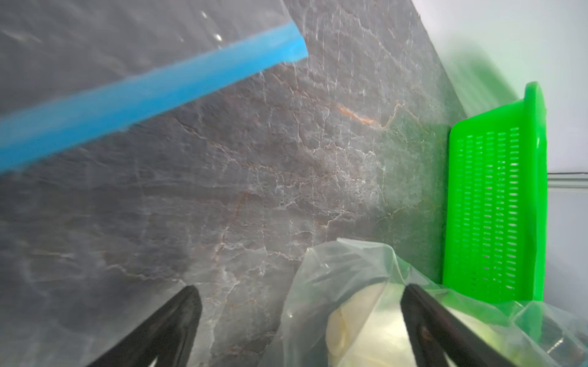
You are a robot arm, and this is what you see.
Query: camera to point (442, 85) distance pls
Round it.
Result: About 33 centimeters from the camera.
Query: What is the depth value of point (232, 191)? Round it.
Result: I'd say 13 centimeters.
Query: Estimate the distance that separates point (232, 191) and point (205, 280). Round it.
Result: About 5 centimeters, straight-line.
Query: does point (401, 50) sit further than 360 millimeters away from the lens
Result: Nope.
